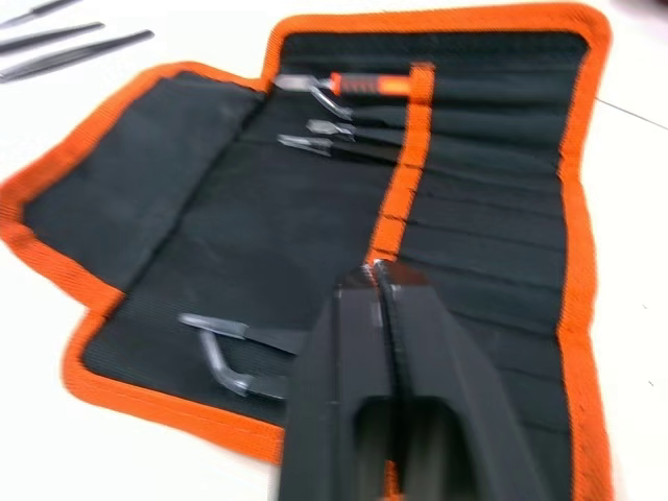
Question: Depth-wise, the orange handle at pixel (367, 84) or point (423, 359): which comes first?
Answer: Point (423, 359).

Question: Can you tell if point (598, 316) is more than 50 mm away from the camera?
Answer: Yes.

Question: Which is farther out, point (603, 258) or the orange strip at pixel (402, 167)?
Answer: The orange strip at pixel (402, 167).

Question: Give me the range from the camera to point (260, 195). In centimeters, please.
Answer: 17.7 cm.

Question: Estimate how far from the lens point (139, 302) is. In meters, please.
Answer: 0.148 m.

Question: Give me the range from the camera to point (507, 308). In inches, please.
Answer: 5.2 in.

